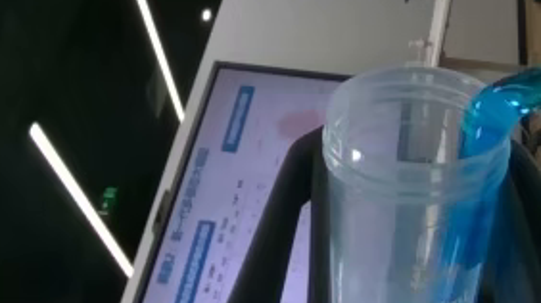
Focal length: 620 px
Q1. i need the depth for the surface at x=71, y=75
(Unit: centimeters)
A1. approximately 498.4 cm

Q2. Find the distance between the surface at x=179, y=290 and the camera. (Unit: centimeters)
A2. approximately 301.6 cm

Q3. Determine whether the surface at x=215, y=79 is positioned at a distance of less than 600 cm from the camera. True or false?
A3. true

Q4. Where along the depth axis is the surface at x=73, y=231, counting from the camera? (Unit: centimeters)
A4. approximately 501.8 cm

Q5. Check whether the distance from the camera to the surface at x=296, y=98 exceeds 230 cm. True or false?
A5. true

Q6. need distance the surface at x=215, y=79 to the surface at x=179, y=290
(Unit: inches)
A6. approximately 49.1 in

